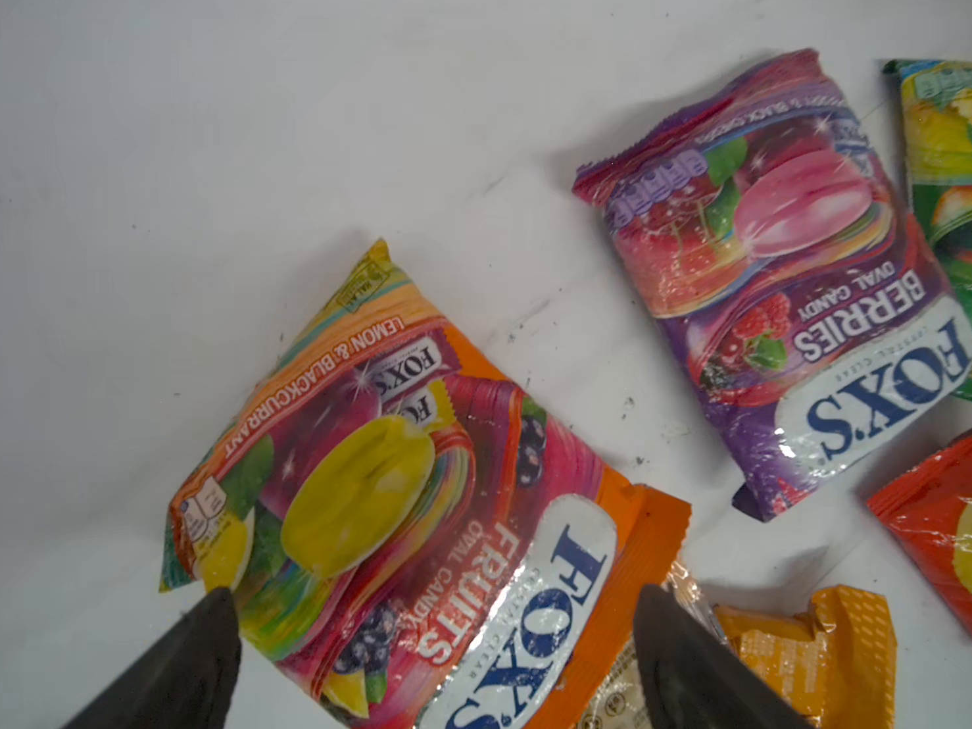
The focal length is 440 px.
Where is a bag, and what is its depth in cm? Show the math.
Location: (433, 551)
Opposite edges: (251, 398), (605, 674)
Apparent size = √((605 - 251)² + (674 - 398)²) = 449 px
Physical size ≈ 14.6 cm
Distance from the camera = focal length × physical size / apparent size = 440 × 14.6 / 449 = 14.3 cm
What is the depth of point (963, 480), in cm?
19.7
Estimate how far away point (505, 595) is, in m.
0.14
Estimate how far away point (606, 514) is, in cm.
16.2
